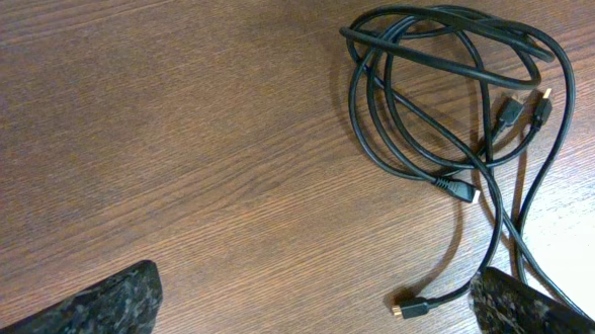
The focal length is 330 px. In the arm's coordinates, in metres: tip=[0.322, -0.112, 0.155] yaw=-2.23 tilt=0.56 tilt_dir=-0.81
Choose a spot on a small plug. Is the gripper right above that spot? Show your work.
Small plug: pixel (542, 109)
Where the gripper would land: (303, 229)
Offset right in the image ~ 0.200 m
Offset up in the image ~ 0.099 m
Image right, in the arm's axes = (cos(yaw), sin(yaw)) = (cos(-2.23), sin(-2.23)) = (-0.612, -0.790)
Image up, in the arm's axes = (-sin(yaw), cos(yaw)) = (0.790, -0.612)
Move = offset right * image right + offset up * image up = 0.200 * (-0.612, -0.790) + 0.099 * (0.790, -0.612) = (-0.044, -0.219) m
Goal = tip + move = (0.322, -0.112) + (-0.044, -0.219) = (0.278, -0.331) m
Distance to move = sqrt((-0.044)**2 + (-0.219)**2) = 0.223 m
Lined up (within 0.02 m)? 0.223 >= 0.02, so no
